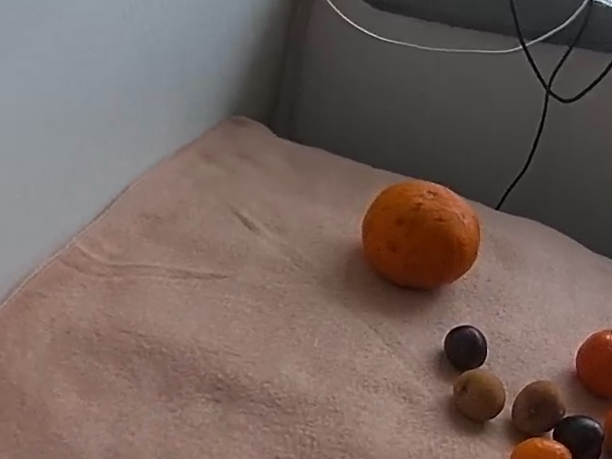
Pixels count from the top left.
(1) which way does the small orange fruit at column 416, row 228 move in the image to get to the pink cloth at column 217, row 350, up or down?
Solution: down
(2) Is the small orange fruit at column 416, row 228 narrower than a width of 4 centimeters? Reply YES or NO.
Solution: NO
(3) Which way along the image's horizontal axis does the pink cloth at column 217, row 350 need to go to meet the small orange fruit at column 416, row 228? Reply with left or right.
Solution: right
